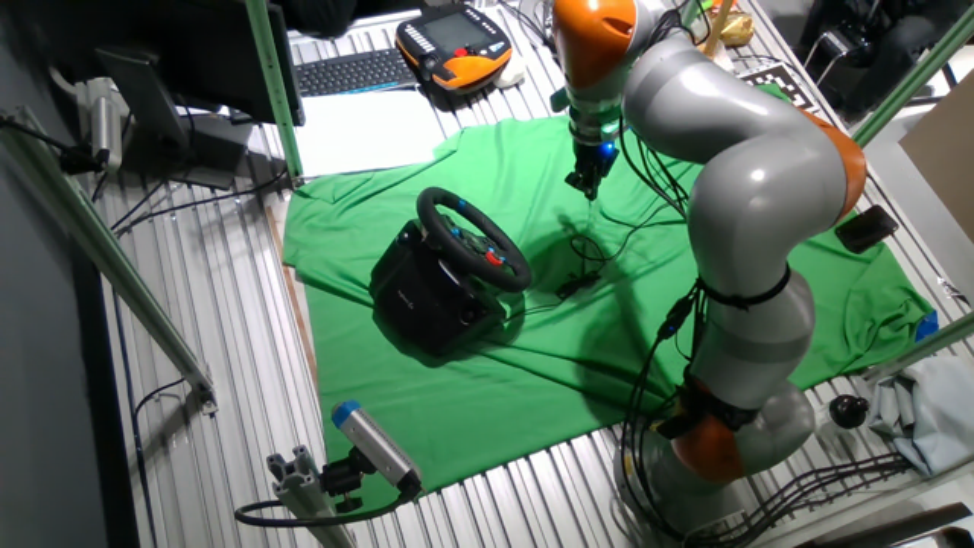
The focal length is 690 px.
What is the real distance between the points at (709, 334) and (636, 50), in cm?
43.3
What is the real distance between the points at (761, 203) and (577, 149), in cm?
51.9
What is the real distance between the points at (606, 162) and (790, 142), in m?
0.502
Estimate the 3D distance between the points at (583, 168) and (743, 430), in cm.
53.7
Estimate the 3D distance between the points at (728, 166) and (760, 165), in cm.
3.4
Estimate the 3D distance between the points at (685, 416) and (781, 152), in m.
0.387
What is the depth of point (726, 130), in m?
0.862
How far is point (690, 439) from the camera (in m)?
0.955
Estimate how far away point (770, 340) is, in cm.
85.9
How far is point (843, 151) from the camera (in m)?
0.781
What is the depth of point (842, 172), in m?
0.766
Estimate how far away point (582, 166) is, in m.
1.246
